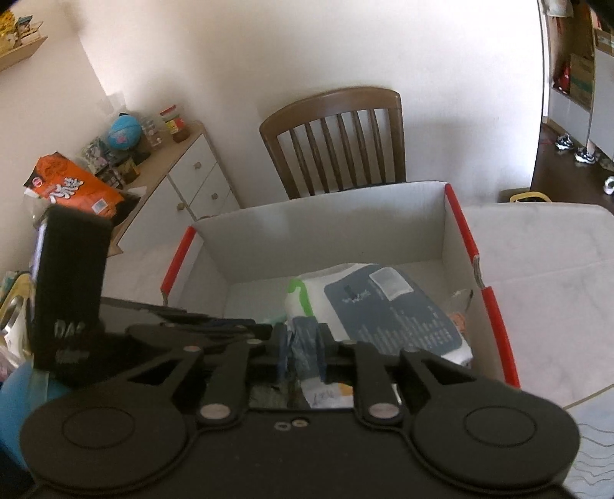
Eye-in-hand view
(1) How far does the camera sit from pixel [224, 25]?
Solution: 25.0 in
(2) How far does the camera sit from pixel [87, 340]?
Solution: 3.9 in
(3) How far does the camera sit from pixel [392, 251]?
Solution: 12.0 in
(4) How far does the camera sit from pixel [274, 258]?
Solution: 13.1 in
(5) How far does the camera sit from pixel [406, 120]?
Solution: 33.1 in
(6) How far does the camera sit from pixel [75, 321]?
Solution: 3.8 in
